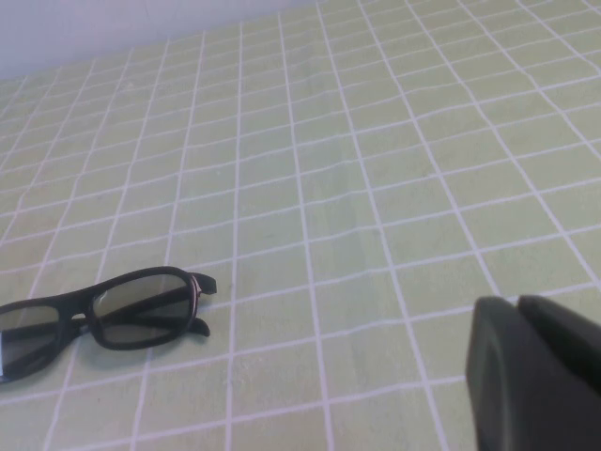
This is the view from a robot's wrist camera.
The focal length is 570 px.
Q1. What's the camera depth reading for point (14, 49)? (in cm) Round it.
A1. 72 cm

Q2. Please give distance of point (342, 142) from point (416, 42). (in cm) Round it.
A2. 19 cm

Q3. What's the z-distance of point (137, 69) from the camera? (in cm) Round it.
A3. 68 cm

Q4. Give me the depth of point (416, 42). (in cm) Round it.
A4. 58 cm

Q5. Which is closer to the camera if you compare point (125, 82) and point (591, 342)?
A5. Point (591, 342)

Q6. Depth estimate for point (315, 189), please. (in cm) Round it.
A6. 42 cm

